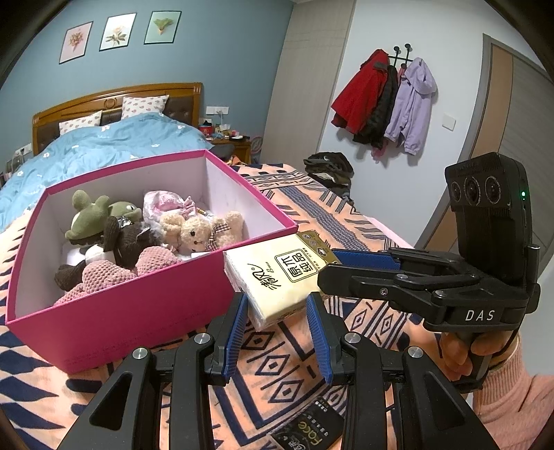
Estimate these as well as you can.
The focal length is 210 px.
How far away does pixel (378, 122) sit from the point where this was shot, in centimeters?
110.3 centimeters

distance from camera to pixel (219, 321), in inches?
3.6 inches

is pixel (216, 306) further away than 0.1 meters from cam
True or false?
True

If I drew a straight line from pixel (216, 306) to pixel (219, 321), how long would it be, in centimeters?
11.7 centimeters

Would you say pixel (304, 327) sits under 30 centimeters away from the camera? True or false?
True

